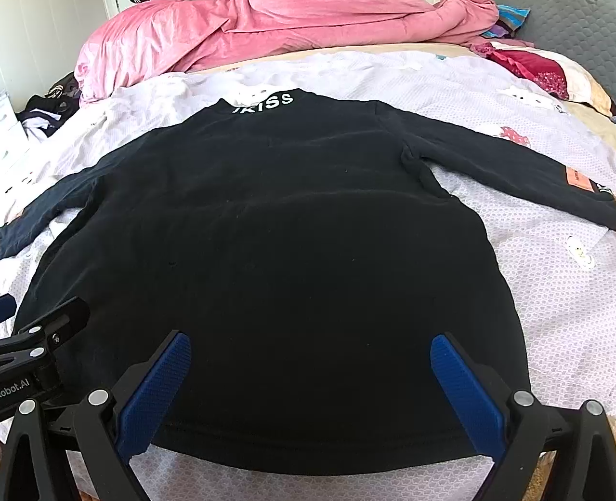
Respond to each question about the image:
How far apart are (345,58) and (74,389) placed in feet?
2.506

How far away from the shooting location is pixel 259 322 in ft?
0.563

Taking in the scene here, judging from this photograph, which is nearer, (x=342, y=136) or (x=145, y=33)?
(x=342, y=136)

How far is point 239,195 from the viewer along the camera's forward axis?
0.268 m

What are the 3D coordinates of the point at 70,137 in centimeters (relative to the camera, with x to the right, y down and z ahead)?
(-68.4, -32.4, 59.6)

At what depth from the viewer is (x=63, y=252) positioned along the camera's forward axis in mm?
226

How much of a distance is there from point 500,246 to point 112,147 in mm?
586

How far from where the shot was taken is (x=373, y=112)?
355 mm

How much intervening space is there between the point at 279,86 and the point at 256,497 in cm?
59.2

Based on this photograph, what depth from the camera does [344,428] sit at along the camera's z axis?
125mm

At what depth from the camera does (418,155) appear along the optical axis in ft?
0.898

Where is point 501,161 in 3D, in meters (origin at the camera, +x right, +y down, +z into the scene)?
(0.222, -0.102, 0.275)

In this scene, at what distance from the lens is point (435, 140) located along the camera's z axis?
31.5 cm

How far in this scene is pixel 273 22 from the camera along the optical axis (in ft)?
2.538

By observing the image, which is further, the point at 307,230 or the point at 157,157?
the point at 157,157

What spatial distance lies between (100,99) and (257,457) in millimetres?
1369

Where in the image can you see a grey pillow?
(603,32)

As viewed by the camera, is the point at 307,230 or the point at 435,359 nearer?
the point at 435,359
